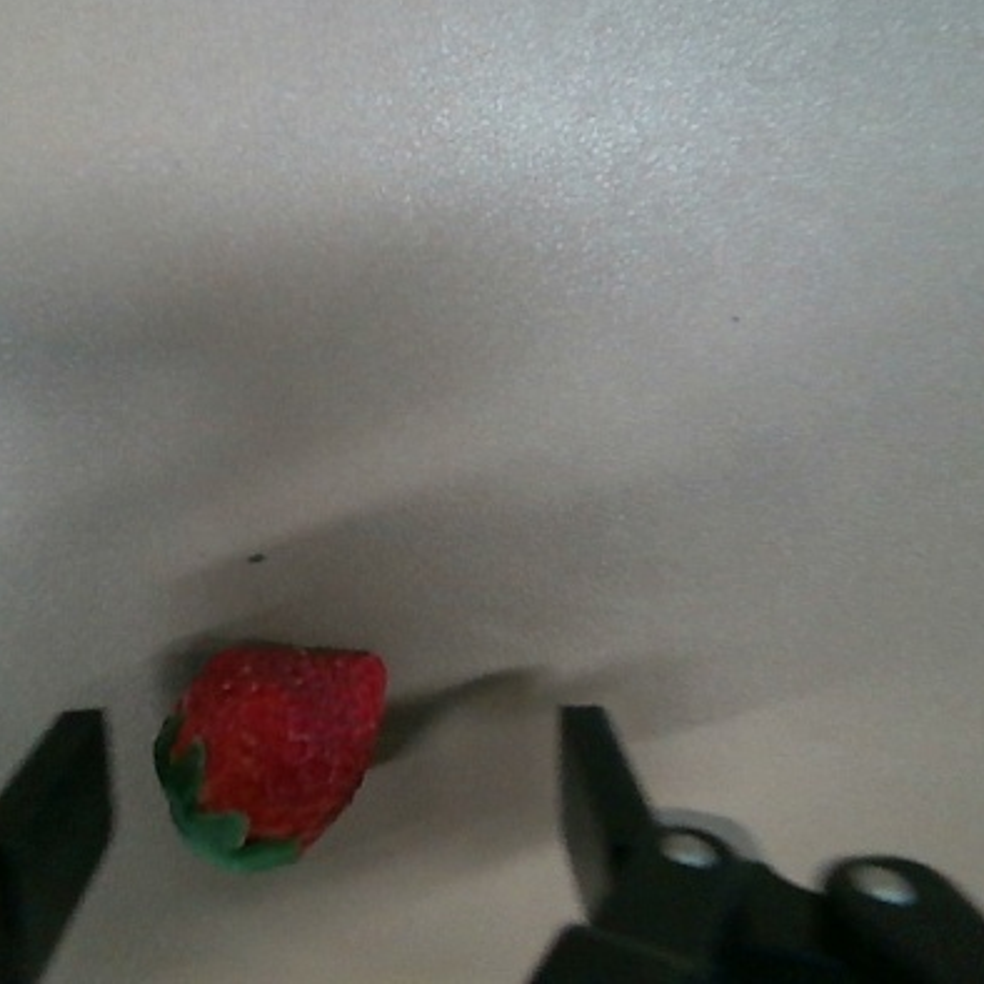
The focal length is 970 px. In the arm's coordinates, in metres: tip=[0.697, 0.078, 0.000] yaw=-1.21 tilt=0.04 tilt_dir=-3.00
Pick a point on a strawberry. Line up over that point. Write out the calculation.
Strawberry: pixel (268, 745)
Spot straight below the gripper: (334, 740)
Offset right in the picture ≈ -0.010 m
Offset up in the picture ≈ 0.008 m
Picture right, in the arm's axes = (cos(yaw), sin(yaw)) = (cos(-1.21), sin(-1.21)) = (0.353, -0.936)
Picture up, in the arm's axes = (-sin(yaw), cos(yaw)) = (0.936, 0.353)
Move = offset right × picture right + offset up × picture up = -0.010 × (0.353, -0.936) + 0.008 × (0.936, 0.353) = (0.004, 0.012) m
Target = tip + move = (0.697, 0.078) + (0.004, 0.012) = (0.701, 0.090) m
Length of the move = √(0.004² + 0.012²) = 0.013 m
Lined up to begin with (within 0.02 m)? 0.013 < 0.02, so yes
